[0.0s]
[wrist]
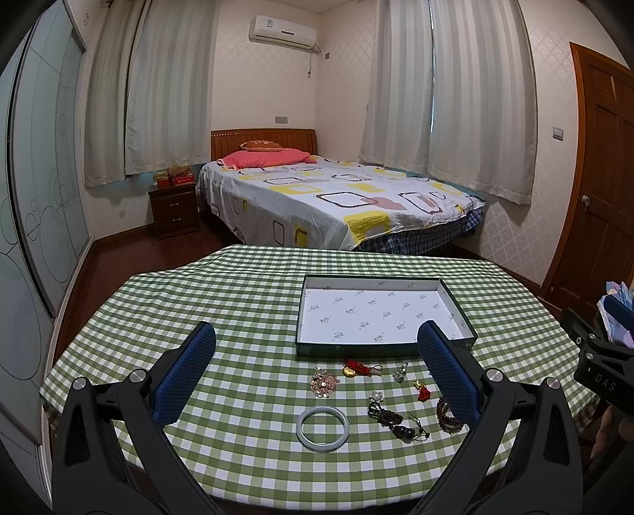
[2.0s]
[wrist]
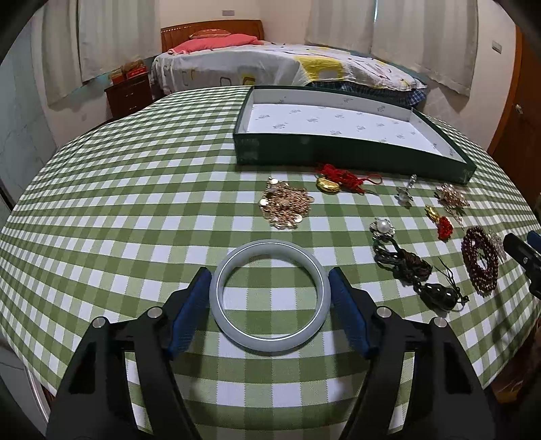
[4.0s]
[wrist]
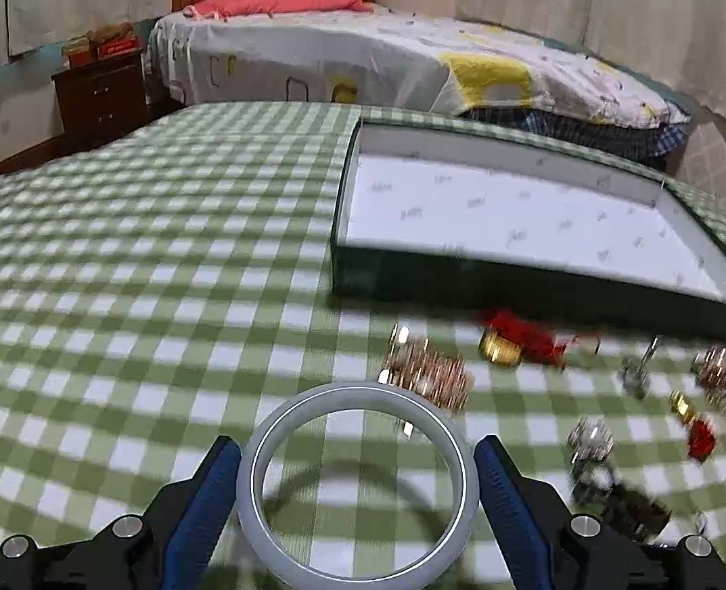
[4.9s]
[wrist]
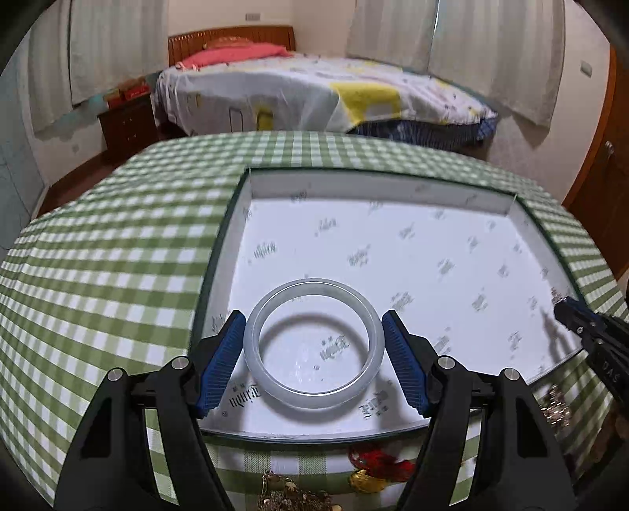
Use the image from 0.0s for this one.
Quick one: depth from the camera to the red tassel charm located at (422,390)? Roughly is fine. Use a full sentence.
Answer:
The camera sees the red tassel charm located at (422,390) at a depth of 31 centimeters.
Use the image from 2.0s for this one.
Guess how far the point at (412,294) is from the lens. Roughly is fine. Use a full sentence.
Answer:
The z-distance from the camera to the point at (412,294) is 12 centimeters.
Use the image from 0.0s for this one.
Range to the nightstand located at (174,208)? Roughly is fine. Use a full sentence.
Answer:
Relative to the camera, the nightstand located at (174,208) sits at a depth of 195 centimeters.
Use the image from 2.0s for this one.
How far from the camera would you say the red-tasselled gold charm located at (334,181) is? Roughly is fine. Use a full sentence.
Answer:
Seen from the camera, the red-tasselled gold charm located at (334,181) lies at a depth of 18 centimeters.
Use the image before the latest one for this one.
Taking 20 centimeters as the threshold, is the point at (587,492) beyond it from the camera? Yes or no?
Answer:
no
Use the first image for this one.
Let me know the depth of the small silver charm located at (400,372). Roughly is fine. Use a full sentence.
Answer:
Along the camera's viewing axis, the small silver charm located at (400,372) is 34 centimeters out.
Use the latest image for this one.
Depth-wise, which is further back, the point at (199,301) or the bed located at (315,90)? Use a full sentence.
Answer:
Between the point at (199,301) and the bed located at (315,90), the greater distance from the camera belongs to the bed located at (315,90).
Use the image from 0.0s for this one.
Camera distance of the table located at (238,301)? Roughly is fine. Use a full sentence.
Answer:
Measured from the camera, the table located at (238,301) is 51 centimeters away.
